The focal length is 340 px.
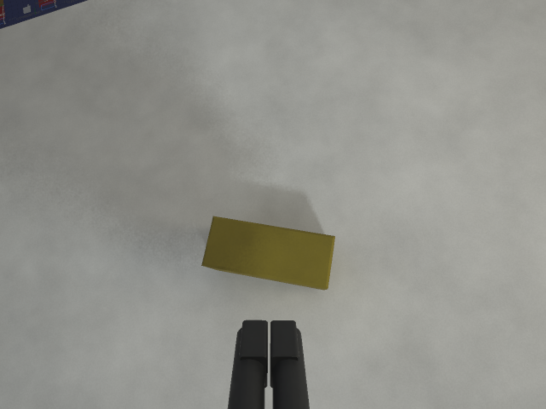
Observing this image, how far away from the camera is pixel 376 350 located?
7.61 inches

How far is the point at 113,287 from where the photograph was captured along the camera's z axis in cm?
21.6

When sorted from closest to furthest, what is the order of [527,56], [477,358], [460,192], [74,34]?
[477,358] → [460,192] → [527,56] → [74,34]

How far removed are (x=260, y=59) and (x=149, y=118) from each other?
94 millimetres

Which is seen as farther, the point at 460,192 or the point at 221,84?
the point at 221,84

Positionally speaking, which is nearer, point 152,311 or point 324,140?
point 152,311

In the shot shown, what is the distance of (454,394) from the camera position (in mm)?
184

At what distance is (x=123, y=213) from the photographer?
22.9cm

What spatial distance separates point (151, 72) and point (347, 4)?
0.525 feet

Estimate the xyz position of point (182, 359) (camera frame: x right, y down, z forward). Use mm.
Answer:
(-54, 93, 201)

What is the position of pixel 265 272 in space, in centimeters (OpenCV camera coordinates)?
(-0.4, 3.5, 17.5)

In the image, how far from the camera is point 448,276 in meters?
0.20

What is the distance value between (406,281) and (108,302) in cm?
18.6

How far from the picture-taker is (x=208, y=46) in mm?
260

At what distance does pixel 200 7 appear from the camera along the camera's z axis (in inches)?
10.64

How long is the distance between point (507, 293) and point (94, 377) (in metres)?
0.25

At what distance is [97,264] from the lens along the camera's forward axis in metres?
0.22
